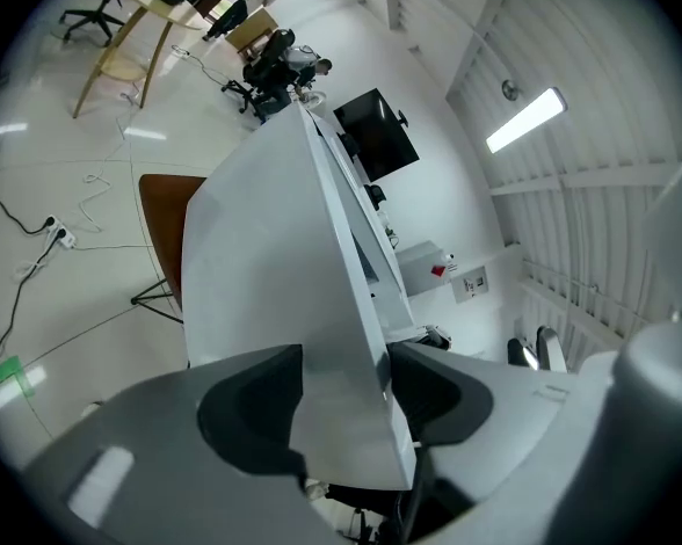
The distance from the camera to the white door panel at (285, 271) is 10.1 cm.
In camera coordinates, the surface at (416, 375) has a depth of 6.9 cm.
The direct distance between the surface at (252, 210) and the white door panel at (285, 271) works out to 5.5 cm.
Measured from the camera, the surface at (269, 288) is 10.4 cm away.
The surface at (317, 357) appears at a camera distance of 9.1 cm.
From where the picture was taken, the surface at (255, 276) is about 10.8 cm away.
The 3D distance between the surface at (316, 201) and the surface at (416, 375) comes to 10.4 cm.
From the viewpoint of this photo, the surface at (252, 210) is 11.3 cm away.
